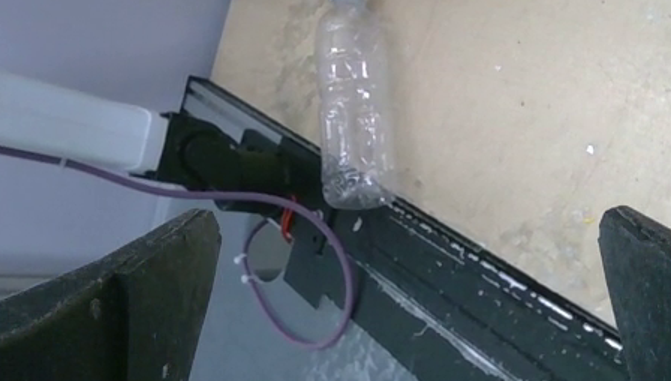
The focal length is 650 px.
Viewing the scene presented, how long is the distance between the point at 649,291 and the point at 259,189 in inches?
21.35

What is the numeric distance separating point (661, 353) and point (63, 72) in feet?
2.711

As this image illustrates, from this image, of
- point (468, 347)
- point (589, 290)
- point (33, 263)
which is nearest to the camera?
point (589, 290)

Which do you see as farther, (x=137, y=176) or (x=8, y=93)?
(x=137, y=176)

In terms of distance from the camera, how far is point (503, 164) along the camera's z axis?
1.529 feet

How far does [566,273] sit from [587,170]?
0.070m

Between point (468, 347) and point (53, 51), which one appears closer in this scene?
point (468, 347)

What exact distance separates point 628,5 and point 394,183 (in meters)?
0.242

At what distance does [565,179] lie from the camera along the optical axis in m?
0.422

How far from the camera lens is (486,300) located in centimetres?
46.7

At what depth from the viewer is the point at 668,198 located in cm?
36.4

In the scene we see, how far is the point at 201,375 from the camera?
0.798 m

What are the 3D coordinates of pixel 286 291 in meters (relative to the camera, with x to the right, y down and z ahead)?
(-0.046, 0.100, 0.668)

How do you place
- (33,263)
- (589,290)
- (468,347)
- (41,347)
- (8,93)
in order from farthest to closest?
1. (33,263)
2. (8,93)
3. (468,347)
4. (589,290)
5. (41,347)

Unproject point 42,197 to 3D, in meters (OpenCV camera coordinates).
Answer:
(-0.363, 0.007, 0.860)

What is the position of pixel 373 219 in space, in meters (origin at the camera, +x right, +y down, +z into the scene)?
(0.035, 0.025, 0.577)

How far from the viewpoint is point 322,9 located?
678 millimetres

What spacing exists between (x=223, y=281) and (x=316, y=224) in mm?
204

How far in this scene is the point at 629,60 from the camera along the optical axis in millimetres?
390

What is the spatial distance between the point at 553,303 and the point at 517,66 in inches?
6.78

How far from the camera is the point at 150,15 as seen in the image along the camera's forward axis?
2.766ft

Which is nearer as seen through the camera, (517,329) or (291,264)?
(517,329)

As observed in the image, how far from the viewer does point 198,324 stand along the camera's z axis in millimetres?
143
